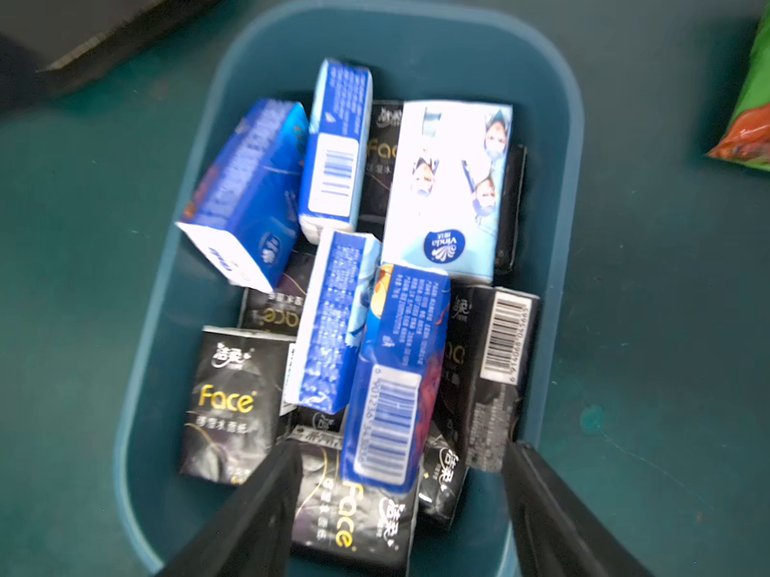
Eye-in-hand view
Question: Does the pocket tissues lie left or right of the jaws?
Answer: right

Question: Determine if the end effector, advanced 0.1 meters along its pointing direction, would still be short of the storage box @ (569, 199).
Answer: No

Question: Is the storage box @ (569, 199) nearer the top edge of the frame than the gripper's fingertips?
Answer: Yes

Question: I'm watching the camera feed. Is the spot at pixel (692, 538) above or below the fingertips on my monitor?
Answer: Below

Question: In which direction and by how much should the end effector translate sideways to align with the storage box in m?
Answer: 0.071 to the right

